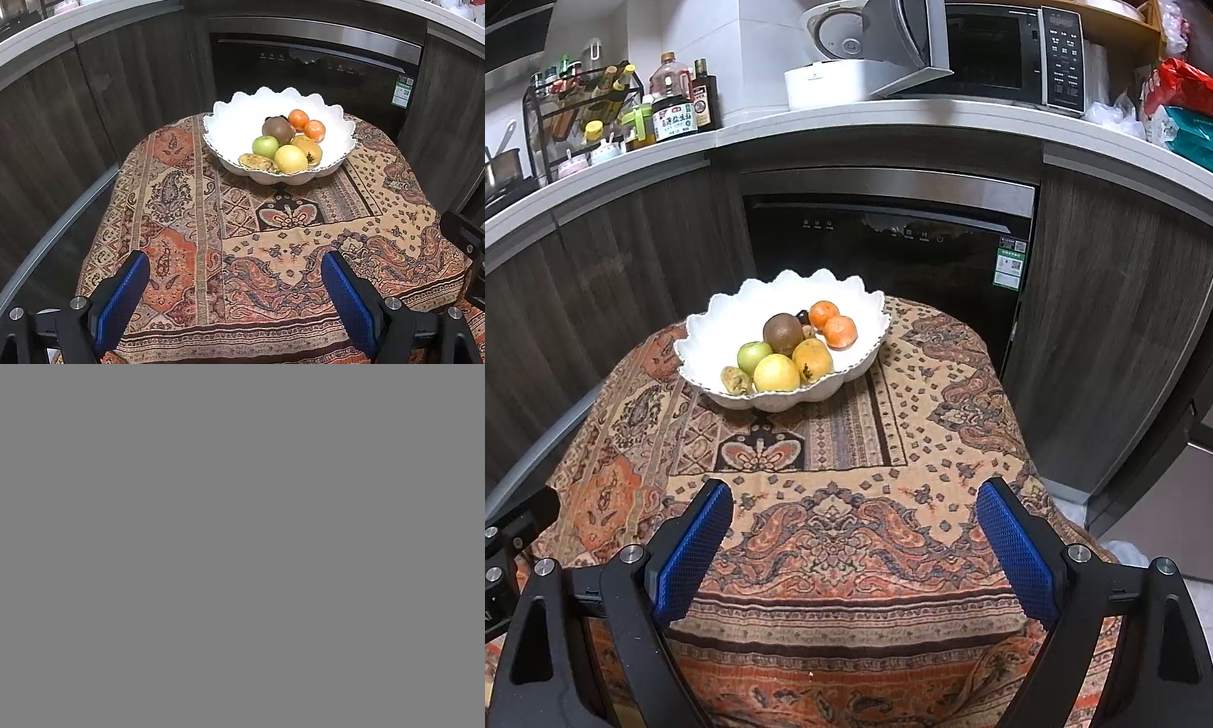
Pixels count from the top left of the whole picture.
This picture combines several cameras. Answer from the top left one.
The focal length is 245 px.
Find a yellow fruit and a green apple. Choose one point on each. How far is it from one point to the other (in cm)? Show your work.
Yellow fruit: at (290, 159), depth ≈ 37.8 cm
Green apple: at (264, 147), depth ≈ 41.5 cm
Difference in the image plane ≈ 4.4 cm
Depth difference = 41.5 - 37.8 = 3.7 cm
Distance = √(difference in the image plane² + depth difference²) = √(4.4² + 3.7²) = 5.7 cm
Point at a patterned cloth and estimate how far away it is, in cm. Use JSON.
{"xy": [278, 255], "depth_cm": 32.0}
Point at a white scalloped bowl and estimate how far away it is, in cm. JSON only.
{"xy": [233, 115], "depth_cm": 50.5}
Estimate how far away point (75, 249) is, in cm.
50.6
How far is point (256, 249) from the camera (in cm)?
33.1
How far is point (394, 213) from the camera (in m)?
0.342
